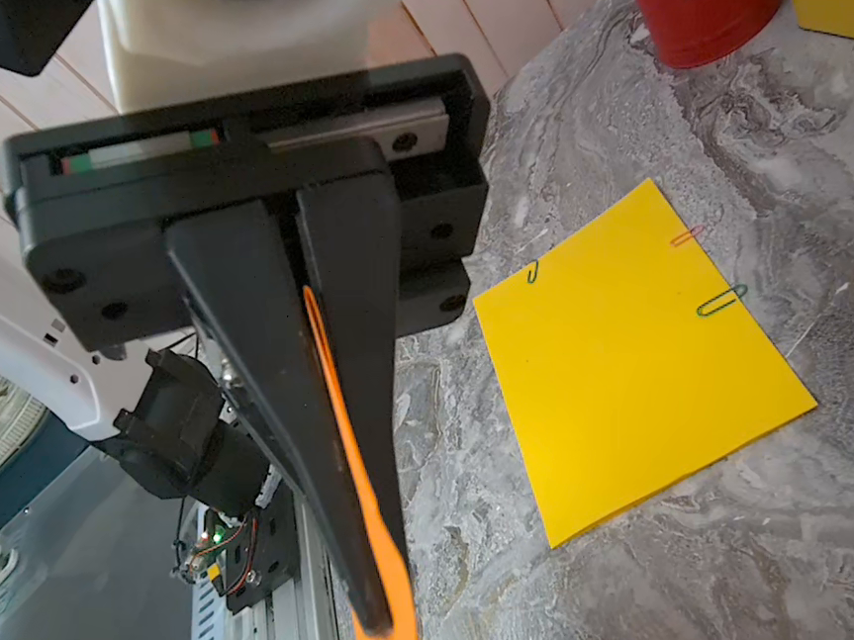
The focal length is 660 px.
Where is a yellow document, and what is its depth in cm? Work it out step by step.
Location: (642, 373)
Endpoints: (509, 414), (742, 288)
Apparent size = sqrt((742 - 509)**2 + (414 - 288)**2) = 265 px
Real size ~ 15.5 cm
Distance = focal length * real size / apparent size = 660 * 15.5 / 265 = 38.6 cm
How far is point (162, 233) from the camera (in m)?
0.125
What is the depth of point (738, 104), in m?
0.451
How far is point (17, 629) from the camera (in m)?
0.743
